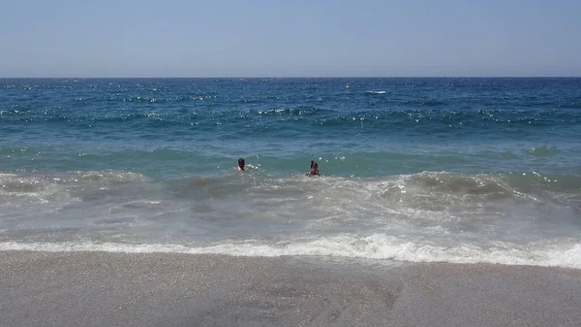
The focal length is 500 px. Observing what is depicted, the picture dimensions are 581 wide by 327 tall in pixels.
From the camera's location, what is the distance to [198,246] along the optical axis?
7711 millimetres

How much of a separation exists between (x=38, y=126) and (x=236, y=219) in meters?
19.0

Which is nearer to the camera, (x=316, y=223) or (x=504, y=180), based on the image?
(x=316, y=223)

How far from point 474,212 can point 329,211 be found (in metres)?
2.93

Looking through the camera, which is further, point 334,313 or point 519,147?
point 519,147

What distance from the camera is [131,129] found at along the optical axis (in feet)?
77.9

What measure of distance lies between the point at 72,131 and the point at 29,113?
28.6 feet

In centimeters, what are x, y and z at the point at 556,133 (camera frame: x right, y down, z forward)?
(1131, -128, 2127)

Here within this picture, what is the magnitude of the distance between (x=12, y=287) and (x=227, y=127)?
1825cm

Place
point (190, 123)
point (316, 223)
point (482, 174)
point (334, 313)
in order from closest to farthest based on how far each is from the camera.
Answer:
1. point (334, 313)
2. point (316, 223)
3. point (482, 174)
4. point (190, 123)

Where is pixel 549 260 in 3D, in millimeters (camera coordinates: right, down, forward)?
(3649, 1364, 7039)

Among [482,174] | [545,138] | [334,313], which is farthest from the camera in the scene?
[545,138]

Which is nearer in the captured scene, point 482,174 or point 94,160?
point 482,174

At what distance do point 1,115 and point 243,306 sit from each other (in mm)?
27936

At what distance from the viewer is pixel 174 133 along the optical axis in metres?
22.3

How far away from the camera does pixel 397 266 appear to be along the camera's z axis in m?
6.85

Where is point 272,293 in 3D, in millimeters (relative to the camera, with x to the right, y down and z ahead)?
(-214, 1550, 5969)

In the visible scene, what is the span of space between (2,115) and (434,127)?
23.5m

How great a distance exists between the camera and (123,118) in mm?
27156

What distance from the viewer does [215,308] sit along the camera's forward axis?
5605 millimetres

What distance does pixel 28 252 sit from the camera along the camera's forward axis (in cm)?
731

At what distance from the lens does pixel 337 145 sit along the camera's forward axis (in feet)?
62.1

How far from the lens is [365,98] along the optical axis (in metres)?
45.4
